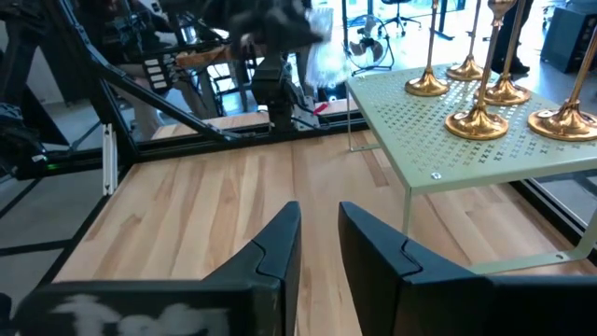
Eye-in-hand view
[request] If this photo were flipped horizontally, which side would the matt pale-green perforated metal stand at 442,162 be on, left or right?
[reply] left
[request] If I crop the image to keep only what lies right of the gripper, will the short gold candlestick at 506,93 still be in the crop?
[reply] yes
